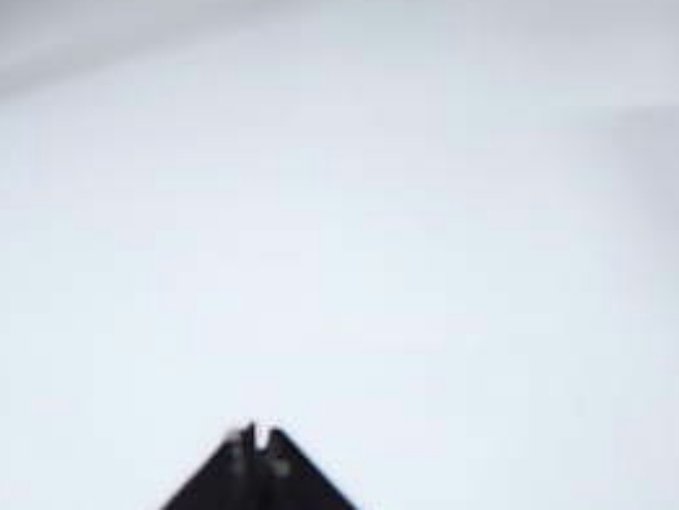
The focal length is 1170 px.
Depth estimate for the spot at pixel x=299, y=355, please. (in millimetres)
about 315 millimeters
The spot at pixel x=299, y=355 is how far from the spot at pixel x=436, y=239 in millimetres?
about 74 millimeters
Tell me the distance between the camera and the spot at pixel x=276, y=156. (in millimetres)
about 404 millimeters
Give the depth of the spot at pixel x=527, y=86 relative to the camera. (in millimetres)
about 465 millimeters
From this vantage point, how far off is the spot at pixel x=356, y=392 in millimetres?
about 305 millimeters
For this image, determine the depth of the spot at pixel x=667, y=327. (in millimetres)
about 340 millimeters
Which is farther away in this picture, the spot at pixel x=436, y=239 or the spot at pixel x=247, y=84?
the spot at pixel x=247, y=84
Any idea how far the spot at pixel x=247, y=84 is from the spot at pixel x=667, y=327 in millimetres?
about 189 millimeters
